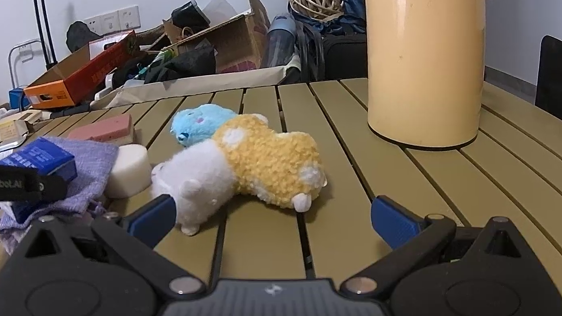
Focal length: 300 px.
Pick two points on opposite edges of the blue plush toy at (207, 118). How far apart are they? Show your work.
Physical span ~ 8.1 cm
Edges: (171, 134), (230, 109)
Apparent span = sqrt((230 - 171)**2 + (134 - 109)**2) = 64 px
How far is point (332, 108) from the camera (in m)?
0.43
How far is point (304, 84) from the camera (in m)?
0.57
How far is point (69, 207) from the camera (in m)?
0.17
